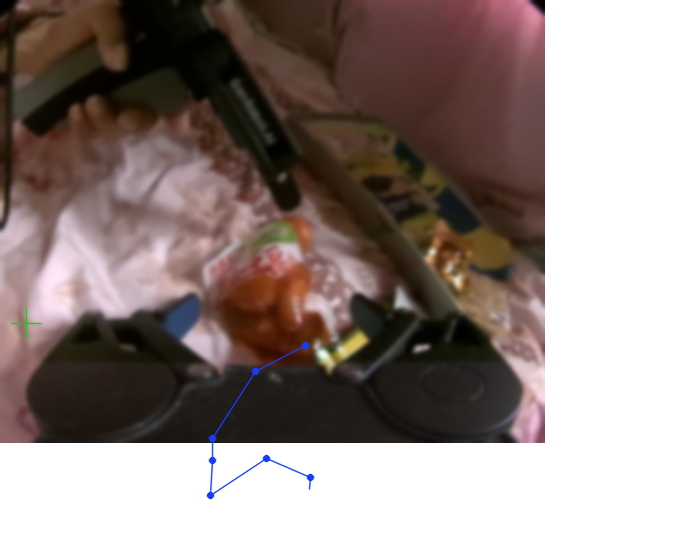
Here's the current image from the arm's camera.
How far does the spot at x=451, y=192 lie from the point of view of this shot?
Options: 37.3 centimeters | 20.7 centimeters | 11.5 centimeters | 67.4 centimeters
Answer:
37.3 centimeters
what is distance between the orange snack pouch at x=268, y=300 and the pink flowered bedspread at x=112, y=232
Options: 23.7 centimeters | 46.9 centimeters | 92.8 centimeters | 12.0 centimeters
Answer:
12.0 centimeters
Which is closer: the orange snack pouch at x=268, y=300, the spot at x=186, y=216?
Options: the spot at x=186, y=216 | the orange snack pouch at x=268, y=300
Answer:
the orange snack pouch at x=268, y=300
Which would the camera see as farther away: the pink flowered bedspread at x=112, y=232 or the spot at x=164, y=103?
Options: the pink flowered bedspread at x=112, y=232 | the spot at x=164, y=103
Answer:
the pink flowered bedspread at x=112, y=232
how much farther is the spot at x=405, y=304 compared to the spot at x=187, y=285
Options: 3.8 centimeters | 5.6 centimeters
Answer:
3.8 centimeters
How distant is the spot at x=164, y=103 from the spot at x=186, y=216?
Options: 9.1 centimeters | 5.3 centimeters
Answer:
9.1 centimeters
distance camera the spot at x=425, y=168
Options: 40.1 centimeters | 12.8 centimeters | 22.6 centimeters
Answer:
40.1 centimeters
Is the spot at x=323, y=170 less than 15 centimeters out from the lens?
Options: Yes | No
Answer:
No
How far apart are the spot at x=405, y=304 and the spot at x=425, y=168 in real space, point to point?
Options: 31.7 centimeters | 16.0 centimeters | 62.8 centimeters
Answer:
31.7 centimeters
